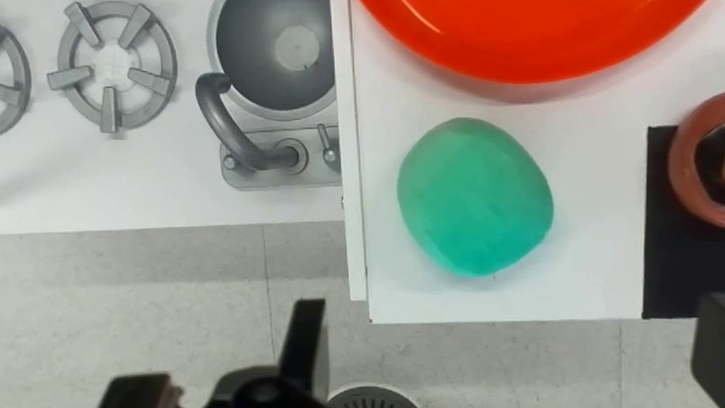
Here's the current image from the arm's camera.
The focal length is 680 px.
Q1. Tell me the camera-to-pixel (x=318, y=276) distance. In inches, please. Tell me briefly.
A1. 46.4 in.

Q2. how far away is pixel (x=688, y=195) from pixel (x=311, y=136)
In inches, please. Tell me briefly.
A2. They're about 18.4 in apart.

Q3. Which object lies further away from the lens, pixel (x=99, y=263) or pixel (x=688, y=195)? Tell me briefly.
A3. Pixel (x=99, y=263) lies farther out.

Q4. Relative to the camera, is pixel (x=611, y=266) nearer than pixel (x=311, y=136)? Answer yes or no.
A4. yes

